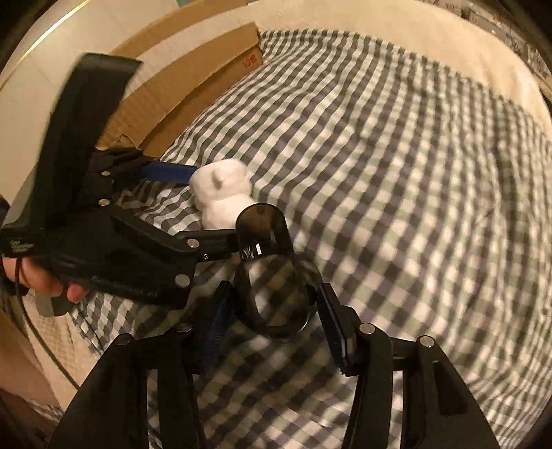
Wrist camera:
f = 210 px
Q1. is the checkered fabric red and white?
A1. no, it's black and white

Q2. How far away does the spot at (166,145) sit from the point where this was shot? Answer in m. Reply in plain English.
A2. Roughly 0.22 meters from the viewpoint.

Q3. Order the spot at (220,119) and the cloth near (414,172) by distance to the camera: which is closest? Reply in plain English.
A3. Looks like the cloth near (414,172).

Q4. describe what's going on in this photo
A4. a black gripper reaches in from the left over a rumpled checkered cloth, with part of a person's hand visible at the left edge. near its jaws are a glossy dark ring-shaped item and a small lumpy white object. a brown cardboard-like edge and some cream material show in the background.

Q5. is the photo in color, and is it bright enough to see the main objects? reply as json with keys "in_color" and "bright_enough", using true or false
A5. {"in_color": true, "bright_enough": true}

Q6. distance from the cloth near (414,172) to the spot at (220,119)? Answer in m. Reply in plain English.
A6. About 0.20 meters apart.

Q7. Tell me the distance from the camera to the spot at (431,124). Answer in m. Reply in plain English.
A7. Maybe 0.15 meters.

